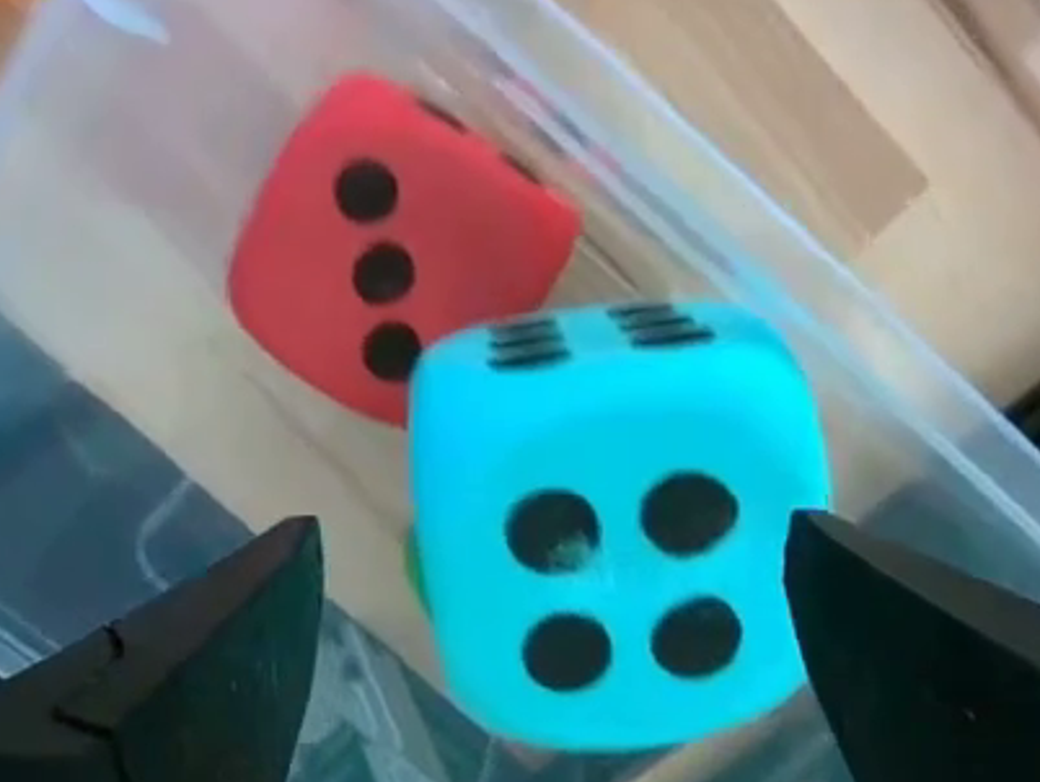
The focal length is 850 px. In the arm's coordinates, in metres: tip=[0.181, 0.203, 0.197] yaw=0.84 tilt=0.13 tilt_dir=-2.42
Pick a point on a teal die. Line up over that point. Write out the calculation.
Teal die: at (614, 526)
Spot straight below the gripper: (584, 427)
Error right in the image ≈ 0.007 m
Error up in the image ≈ -0.019 m
Image right, in the arm's axes = (cos(yaw), sin(yaw)) = (cos(0.84), sin(0.84)) = (0.667, 0.745)
Image up, in the arm's axes = (-sin(yaw), cos(yaw)) = (-0.745, 0.667)
Move = error right * image right + error up * image up = 0.007 * (0.667, 0.745) + (-0.019) * (-0.745, 0.667) = (0.019, -0.007) m
Goal = tip + move = (0.181, 0.203) + (0.019, -0.007) = (0.200, 0.196) m
Length of the move = sqrt(0.019^2 + (-0.007)^2) = 0.02025 m
Lined up before the move (within 0.02 m)? 0.02025 >= 0.02, so no
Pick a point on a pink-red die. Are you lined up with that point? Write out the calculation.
Pink-red die: at (394, 242)
Spot straight below the gripper: (584, 427)
Error right in the image ≈ -0.053 m
Error up in the image ≈ 0.023 m
Image right, in the arm's axes = (cos(yaw), sin(yaw)) = (cos(0.84), sin(0.84)) = (0.667, 0.745)
Image up, in the arm's axes = (-sin(yaw), cos(yaw)) = (-0.745, 0.667)
Move = error right * image right + error up * image up = -0.053 * (0.667, 0.745) + 0.023 * (-0.745, 0.667) = (-0.052, -0.024) m
Goal = tip + move = (0.181, 0.203) + (-0.052, -0.024) = (0.129, 0.179) m
Length of the move = sqrt((-0.052)^2 + (-0.024)^2) = 0.057 m
Lined up (within 0.02 m)? 0.057 >= 0.02, so no
